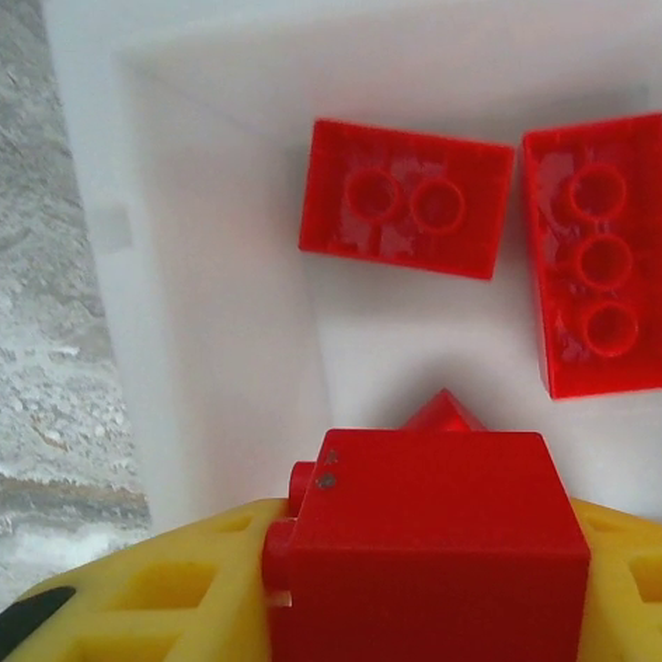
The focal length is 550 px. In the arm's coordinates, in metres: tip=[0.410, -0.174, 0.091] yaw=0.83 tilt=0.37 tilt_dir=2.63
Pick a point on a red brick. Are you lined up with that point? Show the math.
Red brick: pixel (431, 551)
Spot straight below the gripper: (416, 533)
Gap right in the image ≈ 0.003 m
Gap up in the image ≈ 0.007 m (as if seen from straight overhead; perspective puts the point's pixel below the landing spot)
Image right, in the arm's axes = (cos(yaw), sin(yaw)) = (cos(0.83), sin(0.83)) = (0.675, 0.738)
Image up, in the arm's axes = (-sin(yaw), cos(yaw)) = (-0.738, 0.675)
Move = gap right * image right + gap up * image up = 0.003 * (0.675, 0.738) + 0.007 * (-0.738, 0.675) = (-0.003, 0.007) m
Target = tip + move = (0.410, -0.174) + (-0.003, 0.007) = (0.407, -0.167) m
Distance to move = sqrt((-0.003)^2 + 0.007^2) = 0.008 m
Lined up (within 0.02 m)? 0.008 < 0.02, so yes
